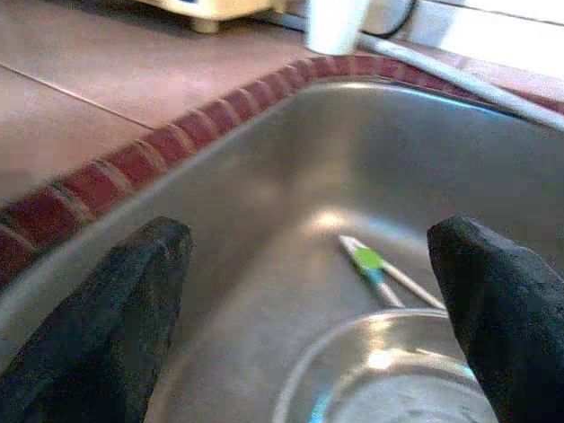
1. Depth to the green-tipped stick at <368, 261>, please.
12.2 inches
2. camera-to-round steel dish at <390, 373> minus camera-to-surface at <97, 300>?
5.5 inches
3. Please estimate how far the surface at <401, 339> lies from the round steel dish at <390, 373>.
0.8 inches
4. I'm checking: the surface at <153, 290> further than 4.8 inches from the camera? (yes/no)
no
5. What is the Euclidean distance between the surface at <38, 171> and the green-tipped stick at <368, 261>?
9.7 inches
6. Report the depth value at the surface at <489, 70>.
11.5 inches
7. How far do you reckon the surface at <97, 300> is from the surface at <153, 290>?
0.5 inches
